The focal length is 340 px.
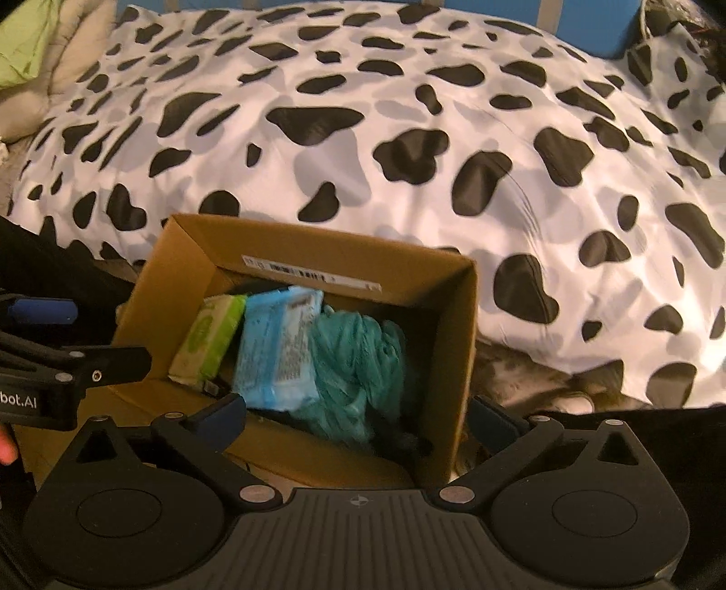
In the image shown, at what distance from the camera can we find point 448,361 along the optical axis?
8.89 inches

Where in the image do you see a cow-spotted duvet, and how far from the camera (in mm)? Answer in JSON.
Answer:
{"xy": [408, 136], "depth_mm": 288}

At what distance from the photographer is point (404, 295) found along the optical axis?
276 mm

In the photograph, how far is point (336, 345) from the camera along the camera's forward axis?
0.823ft

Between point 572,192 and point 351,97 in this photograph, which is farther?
point 351,97

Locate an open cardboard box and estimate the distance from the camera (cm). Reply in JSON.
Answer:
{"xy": [317, 253], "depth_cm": 25.8}

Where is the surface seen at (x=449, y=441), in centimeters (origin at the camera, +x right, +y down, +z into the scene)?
(5.3, 7.3, 18.3)

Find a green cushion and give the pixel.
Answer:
(13, 50)

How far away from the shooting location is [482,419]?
0.113m

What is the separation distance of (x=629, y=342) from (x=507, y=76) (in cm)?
35.7

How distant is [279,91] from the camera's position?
337mm

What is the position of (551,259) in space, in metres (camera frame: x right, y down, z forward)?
(0.164, -0.048, 0.254)

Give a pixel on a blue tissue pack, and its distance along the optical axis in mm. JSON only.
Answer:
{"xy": [277, 349], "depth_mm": 264}

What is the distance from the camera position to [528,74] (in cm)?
33.6

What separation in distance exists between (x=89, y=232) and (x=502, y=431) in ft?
1.702

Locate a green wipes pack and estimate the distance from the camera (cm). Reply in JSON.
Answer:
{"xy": [209, 338], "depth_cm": 28.1}

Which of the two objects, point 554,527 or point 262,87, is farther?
point 262,87

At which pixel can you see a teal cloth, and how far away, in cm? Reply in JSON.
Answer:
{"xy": [358, 363], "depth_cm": 24.5}

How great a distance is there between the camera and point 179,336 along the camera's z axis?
29.5 cm

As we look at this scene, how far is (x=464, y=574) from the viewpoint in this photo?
3.7 cm

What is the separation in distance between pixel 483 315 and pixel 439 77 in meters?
0.302

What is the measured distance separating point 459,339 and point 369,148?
0.632 ft

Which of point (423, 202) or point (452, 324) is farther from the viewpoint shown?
point (423, 202)
